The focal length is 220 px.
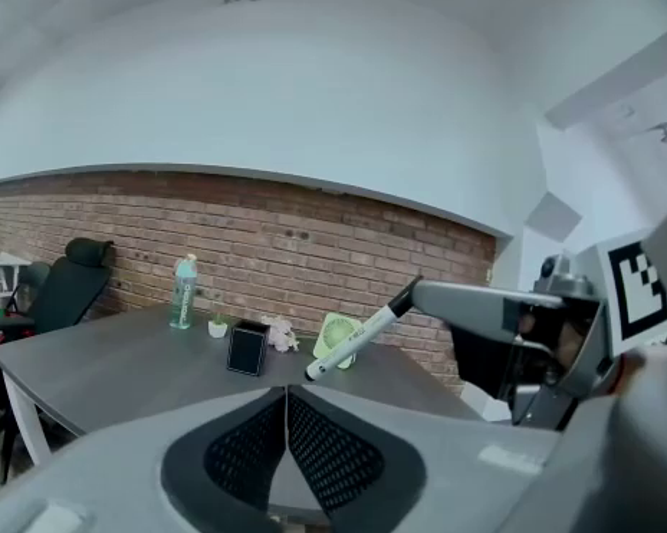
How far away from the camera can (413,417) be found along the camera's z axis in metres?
0.08

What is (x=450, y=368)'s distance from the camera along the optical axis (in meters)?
1.13

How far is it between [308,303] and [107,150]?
1.42m

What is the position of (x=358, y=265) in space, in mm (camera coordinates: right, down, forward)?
(122, -7, 1058)

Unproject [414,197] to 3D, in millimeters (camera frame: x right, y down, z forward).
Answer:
(369, -309, 959)

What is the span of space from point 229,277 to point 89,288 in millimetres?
719

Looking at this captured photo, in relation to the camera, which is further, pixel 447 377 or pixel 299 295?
pixel 447 377

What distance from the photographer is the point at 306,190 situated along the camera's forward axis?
1.03m

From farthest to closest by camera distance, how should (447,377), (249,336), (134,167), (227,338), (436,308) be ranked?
(447,377)
(134,167)
(227,338)
(249,336)
(436,308)

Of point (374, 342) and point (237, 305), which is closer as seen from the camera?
point (237, 305)

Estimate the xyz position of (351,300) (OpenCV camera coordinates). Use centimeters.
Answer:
(8.9, 16.6, 104.8)

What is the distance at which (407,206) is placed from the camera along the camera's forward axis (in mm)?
1019

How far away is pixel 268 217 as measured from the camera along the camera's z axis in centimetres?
99.7

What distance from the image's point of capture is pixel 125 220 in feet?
2.87

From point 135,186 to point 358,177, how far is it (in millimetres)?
1209

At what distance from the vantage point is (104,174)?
2.770 ft

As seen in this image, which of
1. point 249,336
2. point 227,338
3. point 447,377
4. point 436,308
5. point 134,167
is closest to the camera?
point 436,308

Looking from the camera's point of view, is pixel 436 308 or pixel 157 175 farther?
pixel 157 175

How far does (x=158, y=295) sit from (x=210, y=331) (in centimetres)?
53.2

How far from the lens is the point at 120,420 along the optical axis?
0.638 feet

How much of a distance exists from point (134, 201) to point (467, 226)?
1.87 meters

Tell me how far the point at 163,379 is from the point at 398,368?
767 mm

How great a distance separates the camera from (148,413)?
0.24m
